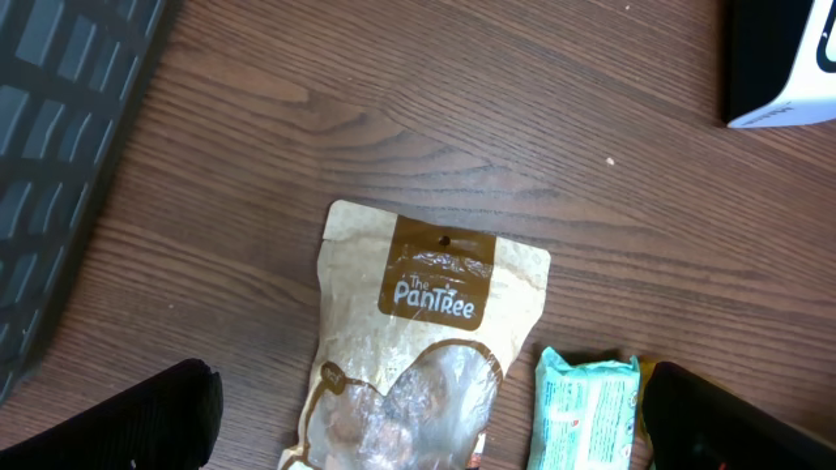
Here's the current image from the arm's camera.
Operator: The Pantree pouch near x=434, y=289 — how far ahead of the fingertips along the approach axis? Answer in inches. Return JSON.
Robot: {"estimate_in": 6.2}
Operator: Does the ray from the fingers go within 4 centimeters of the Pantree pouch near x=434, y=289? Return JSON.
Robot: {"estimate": false}
